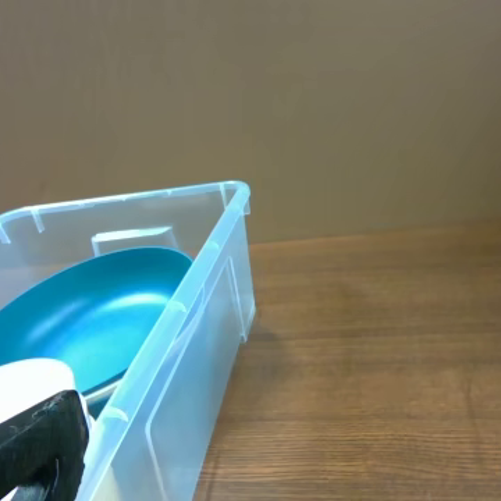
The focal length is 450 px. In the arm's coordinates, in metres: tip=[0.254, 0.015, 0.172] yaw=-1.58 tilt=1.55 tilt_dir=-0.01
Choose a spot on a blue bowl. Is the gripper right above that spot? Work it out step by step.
Blue bowl: at (67, 320)
Spot straight below the gripper: below the picture
Offset right in the picture ≈ -0.262 m
Offset up in the picture ≈ 0.290 m
Picture right, in the arm's axes = (cos(yaw), sin(yaw)) = (cos(-1.58), sin(-1.58)) = (-0.009, -1.000)
Picture up, in the arm's axes = (-sin(yaw), cos(yaw)) = (1.000, -0.009)
Move = offset right × picture right + offset up × picture up = -0.262 × (-0.009, -1.000) + 0.290 × (1.000, -0.009) = (0.292, 0.259) m
New position = tip + move = (0.254, 0.015) + (0.292, 0.259) = (0.546, 0.274) m
Distance to move = √(0.292² + 0.259²) = 0.390 m
Lined up (within 0.02 m)? 0.390 ≥ 0.02, so no
